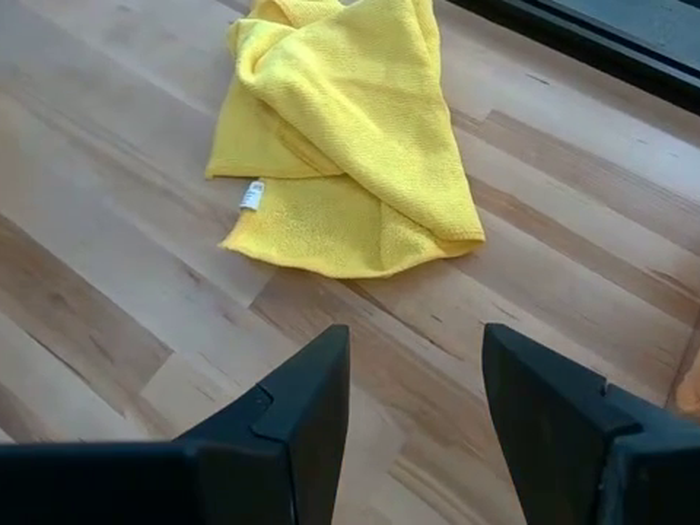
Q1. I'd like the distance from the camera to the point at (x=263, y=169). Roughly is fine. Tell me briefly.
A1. Estimated at 31 centimetres.

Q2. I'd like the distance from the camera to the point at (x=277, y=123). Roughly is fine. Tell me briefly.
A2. Estimated at 31 centimetres.

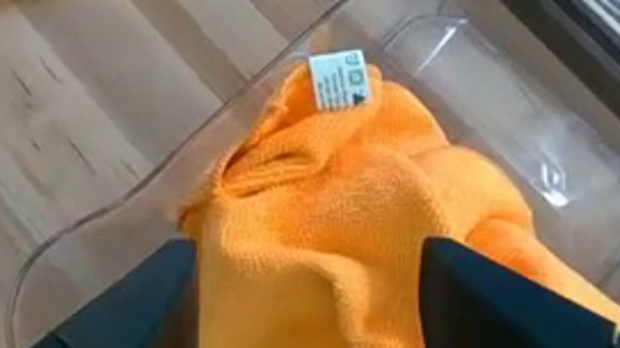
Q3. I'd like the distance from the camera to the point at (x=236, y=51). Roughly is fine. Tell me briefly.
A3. Estimated at 35 centimetres.

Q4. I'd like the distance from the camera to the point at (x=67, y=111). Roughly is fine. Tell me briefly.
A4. Estimated at 33 centimetres.

